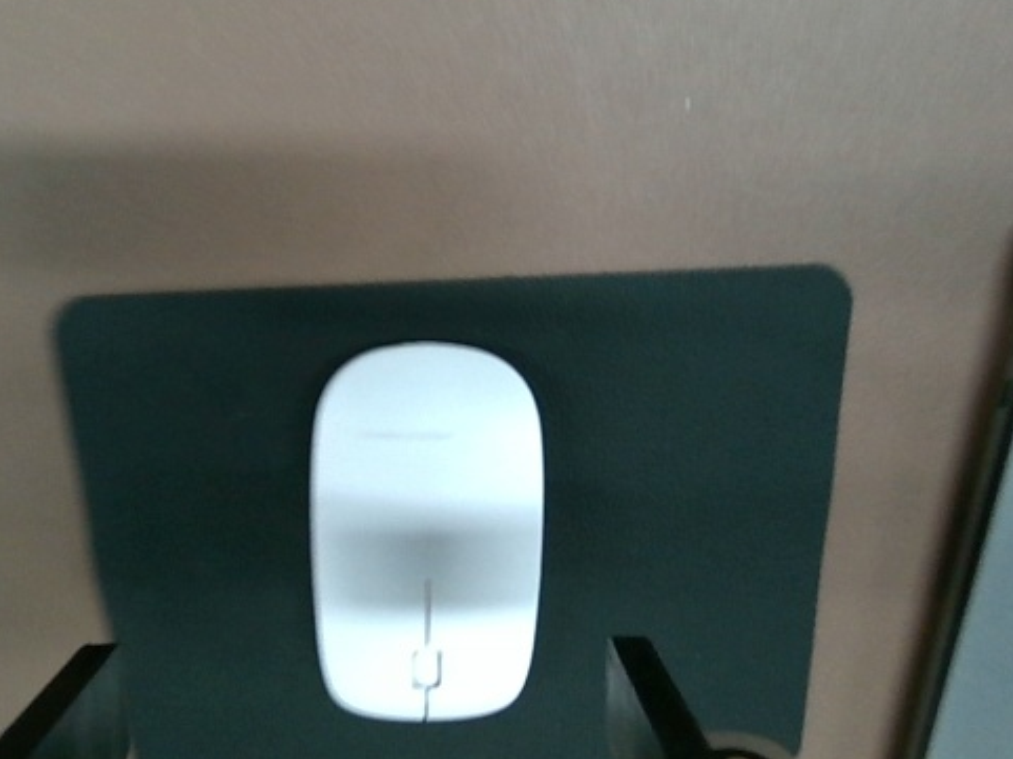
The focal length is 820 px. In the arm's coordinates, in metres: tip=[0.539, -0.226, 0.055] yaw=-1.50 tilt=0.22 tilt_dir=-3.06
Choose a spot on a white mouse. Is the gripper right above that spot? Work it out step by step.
White mouse: pixel (425, 530)
Where the gripper would land: (381, 529)
Offset right in the picture ≈ 0.012 m
Offset up in the picture ≈ -0.002 m
Picture right, in the arm's axes = (cos(yaw), sin(yaw)) = (cos(-1.50), sin(-1.50)) = (0.071, -0.997)
Picture up, in the arm's axes = (-sin(yaw), cos(yaw)) = (0.997, 0.071)
Move = offset right × picture right + offset up × picture up = 0.012 × (0.071, -0.997) + (-0.002) × (0.997, 0.071) = (-0.001, -0.012) m
Target = tip + move = (0.539, -0.226) + (-0.001, -0.012) = (0.538, -0.238) m
Length of the move = √((-0.001)² + (-0.012)²) = 0.012 m
Lined up (within 0.02 m)? 0.012 < 0.02, so yes
